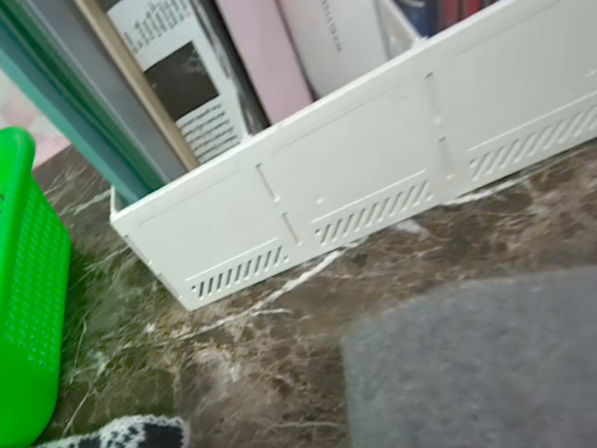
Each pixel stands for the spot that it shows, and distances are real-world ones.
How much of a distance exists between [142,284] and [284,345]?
0.418 feet

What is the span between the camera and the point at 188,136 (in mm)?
302

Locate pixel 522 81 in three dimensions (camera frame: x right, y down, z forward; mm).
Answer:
(92, -56, 264)

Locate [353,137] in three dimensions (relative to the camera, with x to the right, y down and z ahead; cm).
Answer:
(2.2, -3.7, 26.0)

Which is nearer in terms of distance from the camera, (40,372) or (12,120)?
(40,372)

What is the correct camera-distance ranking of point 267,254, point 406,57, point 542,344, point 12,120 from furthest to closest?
point 12,120, point 267,254, point 406,57, point 542,344

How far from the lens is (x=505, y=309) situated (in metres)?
0.21

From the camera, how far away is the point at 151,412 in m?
0.28

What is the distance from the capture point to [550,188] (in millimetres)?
288

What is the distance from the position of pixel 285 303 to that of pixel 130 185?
0.11 metres

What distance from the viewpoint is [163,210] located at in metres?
0.26

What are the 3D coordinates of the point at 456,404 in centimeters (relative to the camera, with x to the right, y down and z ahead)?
(5.3, 6.0, 19.2)

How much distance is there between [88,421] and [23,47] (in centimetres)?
21.2

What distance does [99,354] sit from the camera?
0.32 meters

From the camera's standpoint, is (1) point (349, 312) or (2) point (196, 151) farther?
(2) point (196, 151)

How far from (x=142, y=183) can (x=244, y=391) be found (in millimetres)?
121

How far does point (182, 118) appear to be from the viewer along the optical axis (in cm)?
29.5

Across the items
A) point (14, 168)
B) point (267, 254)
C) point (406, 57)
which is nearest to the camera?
point (406, 57)

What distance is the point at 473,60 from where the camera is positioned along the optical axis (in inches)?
9.85

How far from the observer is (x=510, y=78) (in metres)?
0.26

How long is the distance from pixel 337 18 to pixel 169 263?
0.15m

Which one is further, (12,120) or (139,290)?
(12,120)

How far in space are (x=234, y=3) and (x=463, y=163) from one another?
0.14m
